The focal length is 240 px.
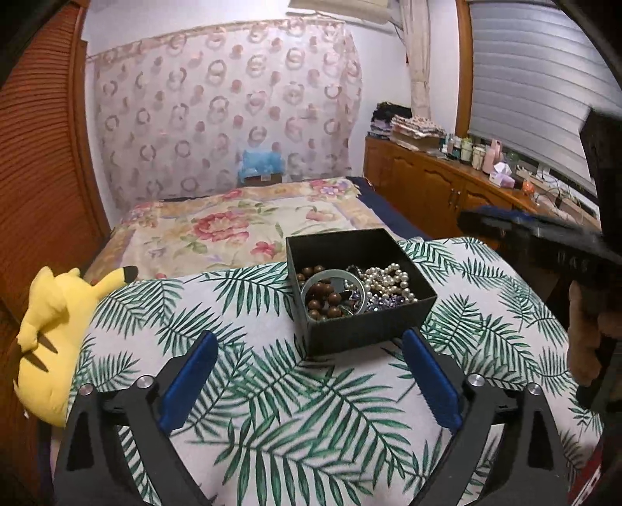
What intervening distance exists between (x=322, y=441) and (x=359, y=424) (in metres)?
0.034

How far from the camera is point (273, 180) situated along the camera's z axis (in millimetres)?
1814

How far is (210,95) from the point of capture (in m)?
1.402

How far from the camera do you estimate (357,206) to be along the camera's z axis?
1.187 meters

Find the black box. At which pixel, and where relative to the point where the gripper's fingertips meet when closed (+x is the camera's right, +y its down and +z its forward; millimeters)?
(362,249), offset (67, -55, 173)

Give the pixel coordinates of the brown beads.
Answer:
(323, 294)

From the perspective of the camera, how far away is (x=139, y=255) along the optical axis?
0.772 meters

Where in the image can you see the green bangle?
[333, 274]

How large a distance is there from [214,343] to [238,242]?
832 mm

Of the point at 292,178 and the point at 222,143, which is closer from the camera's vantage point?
the point at 222,143

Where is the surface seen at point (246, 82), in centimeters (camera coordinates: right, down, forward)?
(-50.9, -144.3, 143.4)

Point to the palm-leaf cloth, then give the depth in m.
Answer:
[241, 311], 0.261 m

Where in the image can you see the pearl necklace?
[387, 278]

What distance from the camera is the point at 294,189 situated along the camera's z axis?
131.8cm

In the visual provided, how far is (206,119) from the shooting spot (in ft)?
4.955

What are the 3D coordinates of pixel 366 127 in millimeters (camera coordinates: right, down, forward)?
(527, -1293, 1942)

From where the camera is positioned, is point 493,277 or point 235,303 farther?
point 493,277

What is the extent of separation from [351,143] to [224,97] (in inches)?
47.23

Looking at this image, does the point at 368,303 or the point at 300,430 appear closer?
the point at 300,430

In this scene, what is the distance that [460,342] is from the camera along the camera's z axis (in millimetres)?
223

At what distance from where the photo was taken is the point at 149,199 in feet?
5.551

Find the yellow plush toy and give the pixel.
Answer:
(47, 331)

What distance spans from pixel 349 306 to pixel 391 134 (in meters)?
1.913
